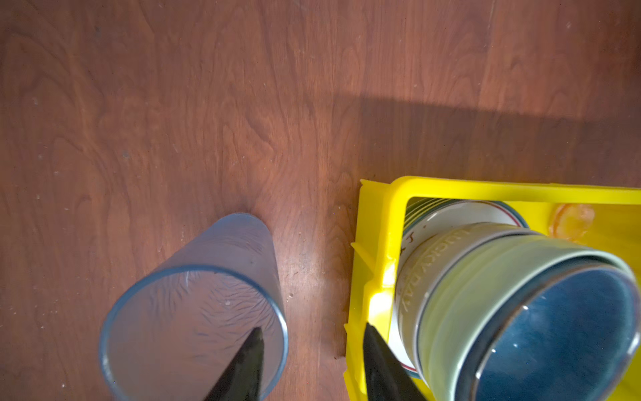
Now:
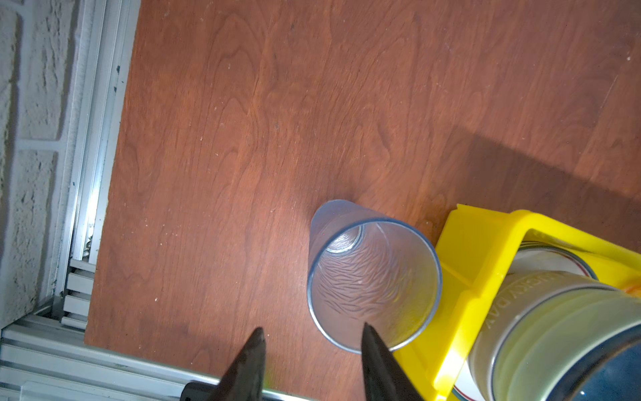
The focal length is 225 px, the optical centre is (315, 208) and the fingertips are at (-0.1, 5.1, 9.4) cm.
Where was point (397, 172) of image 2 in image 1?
[288, 164]
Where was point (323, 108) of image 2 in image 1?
[174, 117]
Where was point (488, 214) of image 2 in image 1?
[380, 187]
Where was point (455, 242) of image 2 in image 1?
[366, 222]
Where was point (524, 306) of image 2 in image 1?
[431, 280]
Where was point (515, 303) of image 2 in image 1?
[424, 278]
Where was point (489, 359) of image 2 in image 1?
[412, 340]
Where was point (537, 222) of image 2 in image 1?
[416, 188]
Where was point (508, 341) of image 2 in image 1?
[423, 321]
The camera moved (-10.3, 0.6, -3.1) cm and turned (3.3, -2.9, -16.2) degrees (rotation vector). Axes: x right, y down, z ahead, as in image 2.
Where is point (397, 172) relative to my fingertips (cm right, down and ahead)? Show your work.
Same point in image 1: (288, 164)
Lens distortion: small
Without the rotation = (288, 164) rotated by (-3.3, 2.9, 16.2) degrees = (311, 173)
Parallax in x = 311 - 397 = -86 px
Pixels from centre = 311 - 315 = -4 px
Depth = (focal length * move right - pixels from centre * move ahead) / parallax = (225 * (-10.3) - (-4) * (-3.1)) / (-86) = (-2317.5 - 12.4) / (-86) = -2329.9 / (-86) = 27.1 cm
Right of the camera ~ 10.0 cm
Down from the camera ~ -4.1 cm
From the fingertips = (right, down, depth) - fingertips = (10.0, -4.1, 27.1) - (-0.1, 5.1, 9.4) = (10.1, -9.2, 17.7) cm
Would the fingertips close on that exact spot? no
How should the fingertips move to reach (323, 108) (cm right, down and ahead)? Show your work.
Same point in image 1: (174, 117)
Lens distortion: small
Without the rotation = (174, 117) rotated by (-3.3, 2.9, 16.2) degrees = (220, 102)
Parallax in x = 220 - 323 = -103 px
Pixels from centre = 220 - 315 = -95 px
Depth = (focal length * move right - pixels from centre * move ahead) / parallax = (225 * (-10.3) - (-95) * (-3.1)) / (-103) = (-2317.5 - 294.5) / (-103) = -2612 / (-103) = 25.4 cm
Right of the camera ~ 0.9 cm
Down from the camera ~ -10.5 cm
From the fingertips = (right, down, depth) - fingertips = (0.9, -10.5, 25.4) - (-0.1, 5.1, 9.4) = (1.0, -15.6, 16.0) cm
Would the fingertips close on that exact spot? no
